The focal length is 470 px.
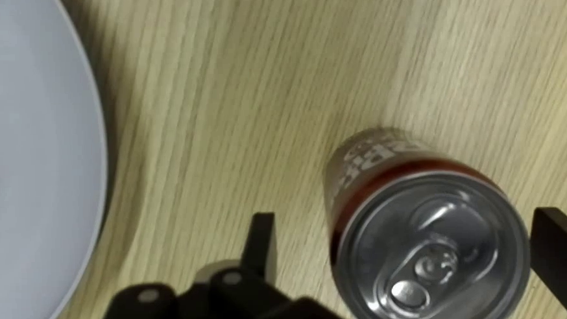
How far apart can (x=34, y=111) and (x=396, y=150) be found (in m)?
0.17

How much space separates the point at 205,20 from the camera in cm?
22.3

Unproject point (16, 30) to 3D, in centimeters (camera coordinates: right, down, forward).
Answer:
(-12.0, -5.8, 22.4)

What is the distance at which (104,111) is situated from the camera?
9.15 inches

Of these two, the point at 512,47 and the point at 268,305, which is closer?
the point at 268,305

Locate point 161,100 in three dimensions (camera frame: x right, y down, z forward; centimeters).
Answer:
(-5.8, -2.8, 23.0)

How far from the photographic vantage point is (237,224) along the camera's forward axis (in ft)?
0.78

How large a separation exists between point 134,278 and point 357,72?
152 mm

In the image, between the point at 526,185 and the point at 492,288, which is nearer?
the point at 492,288

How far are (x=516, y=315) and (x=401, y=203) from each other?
15.8cm

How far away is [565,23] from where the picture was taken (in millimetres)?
214

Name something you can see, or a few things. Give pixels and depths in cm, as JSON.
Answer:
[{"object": "can", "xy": [430, 259], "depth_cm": 12.8}]

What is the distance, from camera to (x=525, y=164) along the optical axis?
0.739ft

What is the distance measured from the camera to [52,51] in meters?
0.22

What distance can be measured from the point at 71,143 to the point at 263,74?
96 millimetres

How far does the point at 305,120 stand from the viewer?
0.23m

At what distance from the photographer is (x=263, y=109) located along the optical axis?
0.23m

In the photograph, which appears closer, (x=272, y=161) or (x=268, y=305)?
(x=268, y=305)
